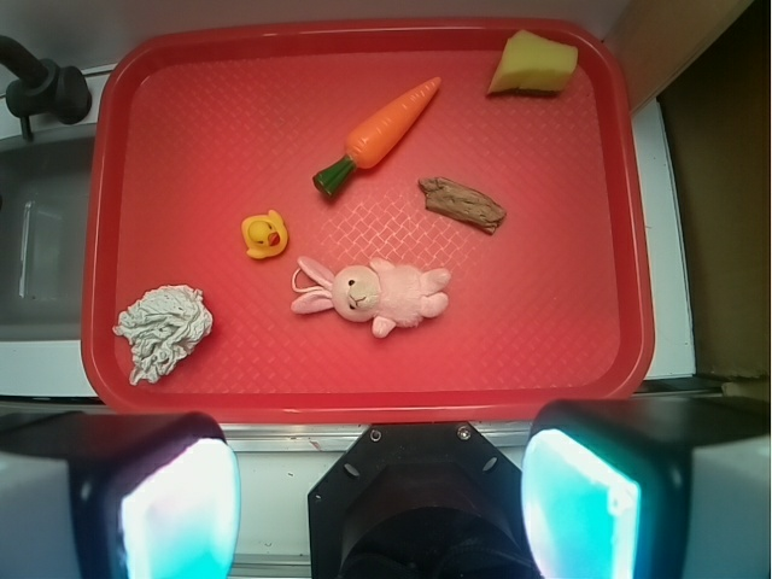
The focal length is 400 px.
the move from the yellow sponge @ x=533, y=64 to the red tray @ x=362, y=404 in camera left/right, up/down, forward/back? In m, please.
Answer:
left 0.125 m, down 0.246 m and back 0.003 m
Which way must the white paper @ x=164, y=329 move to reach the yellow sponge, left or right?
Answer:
right
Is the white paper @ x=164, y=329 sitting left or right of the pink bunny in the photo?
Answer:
left
